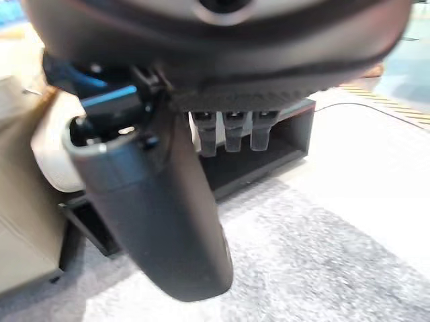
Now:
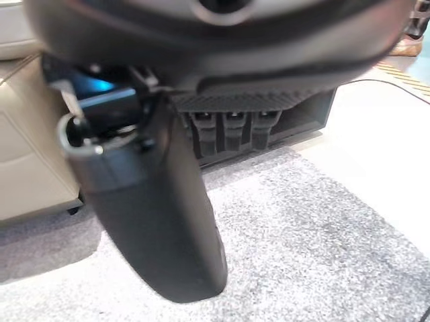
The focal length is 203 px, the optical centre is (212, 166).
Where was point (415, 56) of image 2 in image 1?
[379, 76]
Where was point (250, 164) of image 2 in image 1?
[242, 200]
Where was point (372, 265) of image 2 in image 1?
[381, 303]
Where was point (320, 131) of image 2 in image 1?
[304, 159]
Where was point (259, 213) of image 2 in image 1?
[256, 257]
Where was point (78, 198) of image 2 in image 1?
[58, 268]
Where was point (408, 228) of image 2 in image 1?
[409, 254]
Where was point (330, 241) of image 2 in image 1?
[334, 280]
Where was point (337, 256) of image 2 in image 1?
[344, 297]
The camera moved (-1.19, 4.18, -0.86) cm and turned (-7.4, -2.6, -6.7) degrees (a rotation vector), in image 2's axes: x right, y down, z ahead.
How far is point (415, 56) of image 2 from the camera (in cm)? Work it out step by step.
In image 1: (379, 76)
Lens distortion: small
Corrected for the turn = (379, 76) rotated by (7.4, 2.6, 6.7) degrees = (419, 61)
Disparity in y = 61 - 56 = 5 px, too small to triangulate
Depth: about 110.6 cm
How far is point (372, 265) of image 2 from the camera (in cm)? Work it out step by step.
In image 1: (381, 303)
Lens distortion: small
Corrected for the turn = (381, 303) rotated by (7.4, 2.6, 6.7) degrees = (367, 290)
Disparity in y = 290 - 265 = 25 px
Pixels from centre = 290 - 166 = 124 px
Depth = (focal length * move down - pixels from centre * move ahead) / disparity = (203 * 4.18 - 124 * (-0.86)) / 25 = (848.54 - (-106.64)) / 25 = 955.18 / 25 = 38.2 cm
